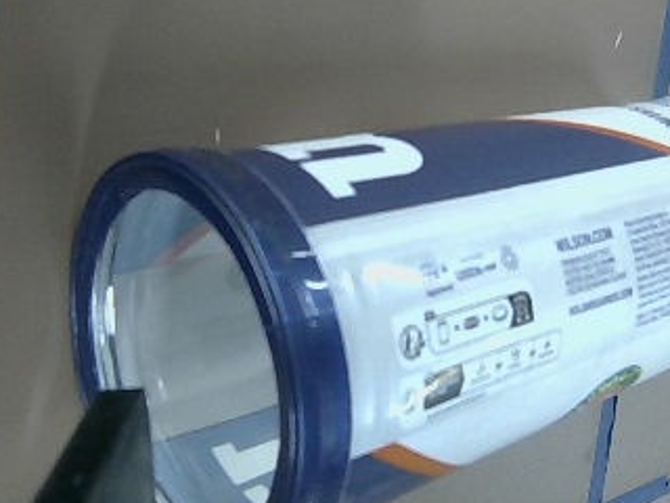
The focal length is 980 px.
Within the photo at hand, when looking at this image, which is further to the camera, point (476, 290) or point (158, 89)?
point (158, 89)

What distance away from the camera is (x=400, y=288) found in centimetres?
16.7

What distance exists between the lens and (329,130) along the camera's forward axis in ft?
0.793

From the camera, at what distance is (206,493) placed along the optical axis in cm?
18.6

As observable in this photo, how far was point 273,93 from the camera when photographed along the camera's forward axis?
227 millimetres

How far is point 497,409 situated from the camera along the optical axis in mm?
186

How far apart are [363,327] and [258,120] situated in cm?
8.3

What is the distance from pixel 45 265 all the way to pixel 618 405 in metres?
0.242

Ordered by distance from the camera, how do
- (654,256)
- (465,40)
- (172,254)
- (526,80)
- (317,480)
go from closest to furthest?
(317,480), (172,254), (654,256), (465,40), (526,80)

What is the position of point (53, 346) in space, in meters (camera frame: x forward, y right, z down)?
(0.207, -0.058, 0.019)

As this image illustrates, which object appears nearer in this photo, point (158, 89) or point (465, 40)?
point (158, 89)

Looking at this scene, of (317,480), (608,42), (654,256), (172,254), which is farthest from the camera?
(608,42)

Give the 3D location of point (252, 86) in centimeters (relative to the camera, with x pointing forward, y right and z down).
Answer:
(22.3, -1.9, -3.8)

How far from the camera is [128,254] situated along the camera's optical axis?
19.4cm

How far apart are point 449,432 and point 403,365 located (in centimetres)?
2.0

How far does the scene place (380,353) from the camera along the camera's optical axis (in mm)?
162

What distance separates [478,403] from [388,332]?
2.8cm

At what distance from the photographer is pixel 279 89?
228mm

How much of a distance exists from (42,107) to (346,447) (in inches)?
3.52

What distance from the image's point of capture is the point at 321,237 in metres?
0.160

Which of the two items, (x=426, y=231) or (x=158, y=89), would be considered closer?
(x=426, y=231)

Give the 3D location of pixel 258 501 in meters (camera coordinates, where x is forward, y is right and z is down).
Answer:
(0.183, -0.014, 0.045)

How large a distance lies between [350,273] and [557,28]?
16.2cm
